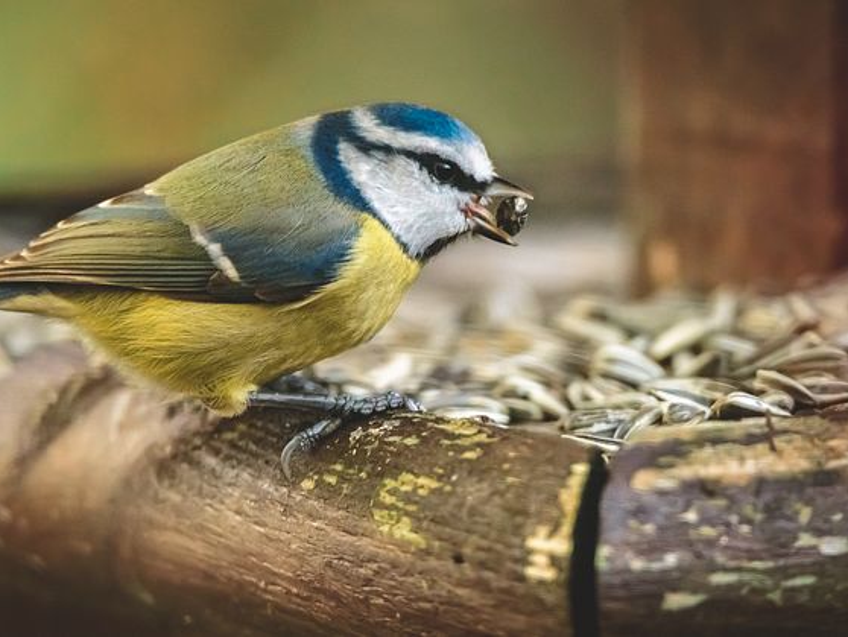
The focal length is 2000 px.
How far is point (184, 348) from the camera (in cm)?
34.2
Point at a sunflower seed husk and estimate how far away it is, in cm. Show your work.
Position in the image: (743, 406)
Endpoints: (711, 405), (789, 412)
Size in pixels = sqrt((789 - 711)^2 + (412 - 405)^2) = 78 px
True size: about 1.2 cm
Distance from the camera = focal length * true size / size in pixels = 2000 * 1.2 / 78 = 30.8 cm
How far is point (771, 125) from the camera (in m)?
0.453
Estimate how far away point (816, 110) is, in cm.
44.6
